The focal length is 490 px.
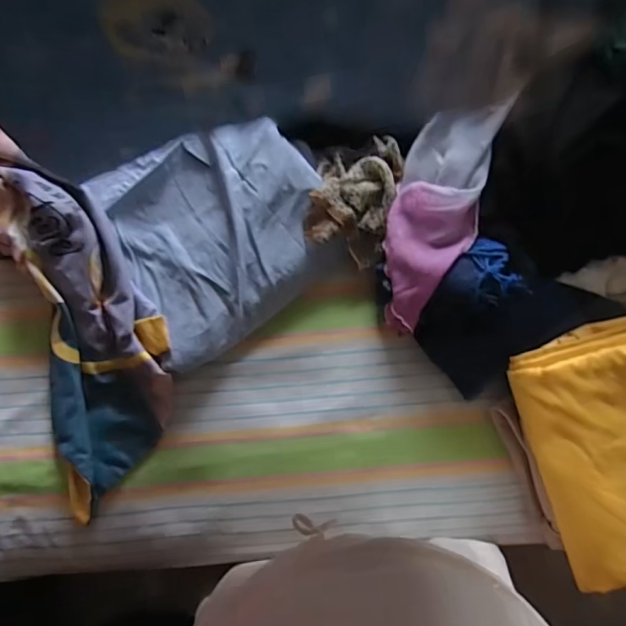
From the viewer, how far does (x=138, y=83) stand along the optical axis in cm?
40.9

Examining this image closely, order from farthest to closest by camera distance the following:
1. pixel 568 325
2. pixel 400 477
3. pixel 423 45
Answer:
1. pixel 400 477
2. pixel 568 325
3. pixel 423 45

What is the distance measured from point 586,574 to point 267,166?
0.678 meters

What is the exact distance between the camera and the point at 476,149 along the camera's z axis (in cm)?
66.9

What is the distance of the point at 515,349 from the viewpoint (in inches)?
25.40

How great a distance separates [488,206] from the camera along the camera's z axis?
26.26 inches

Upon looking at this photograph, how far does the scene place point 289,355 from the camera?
700 mm

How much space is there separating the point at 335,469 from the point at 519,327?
33.2cm

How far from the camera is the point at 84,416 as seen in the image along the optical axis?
2.134ft

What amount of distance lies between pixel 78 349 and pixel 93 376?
0.043m

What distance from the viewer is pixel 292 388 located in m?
0.702

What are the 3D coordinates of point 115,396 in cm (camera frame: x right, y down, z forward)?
(-28.0, 11.9, 66.6)

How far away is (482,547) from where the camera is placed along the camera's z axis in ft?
2.116

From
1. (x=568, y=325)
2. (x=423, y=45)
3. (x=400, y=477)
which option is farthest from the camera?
(x=400, y=477)

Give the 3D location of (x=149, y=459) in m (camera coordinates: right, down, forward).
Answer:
(-0.232, 0.207, 0.662)

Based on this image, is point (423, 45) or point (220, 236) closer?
point (423, 45)

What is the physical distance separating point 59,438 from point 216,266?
0.321 metres

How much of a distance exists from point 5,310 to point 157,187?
29.3cm

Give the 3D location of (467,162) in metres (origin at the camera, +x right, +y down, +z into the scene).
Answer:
(0.203, -0.197, 0.673)

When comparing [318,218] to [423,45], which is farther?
[318,218]

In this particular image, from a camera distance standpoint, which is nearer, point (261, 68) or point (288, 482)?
point (261, 68)

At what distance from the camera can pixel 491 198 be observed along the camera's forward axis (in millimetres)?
665

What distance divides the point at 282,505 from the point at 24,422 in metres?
0.397
